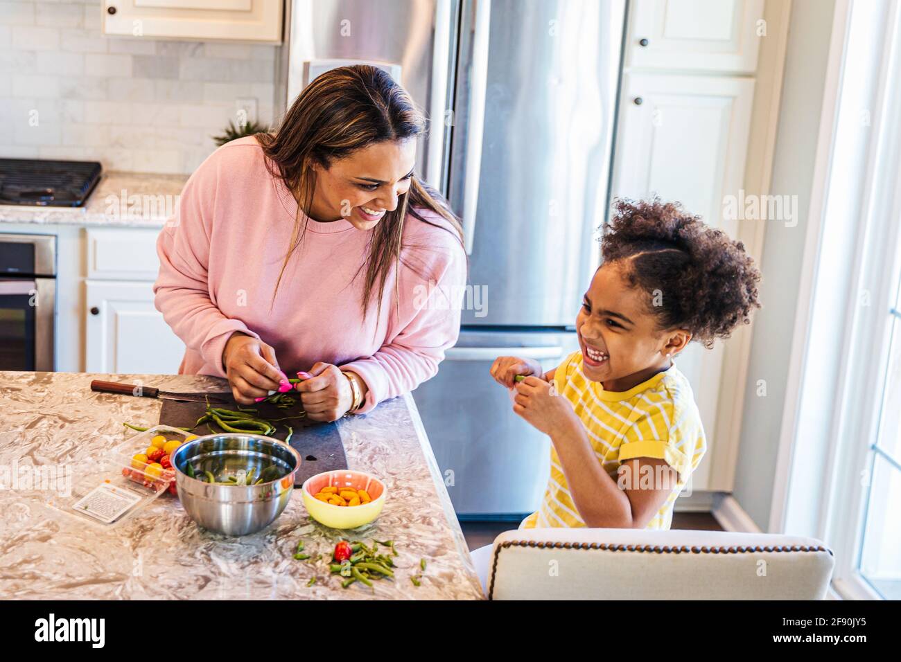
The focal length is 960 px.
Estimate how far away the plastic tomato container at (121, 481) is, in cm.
133.1
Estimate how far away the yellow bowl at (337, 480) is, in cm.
128.1
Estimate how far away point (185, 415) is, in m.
1.566
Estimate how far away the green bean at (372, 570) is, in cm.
116.3
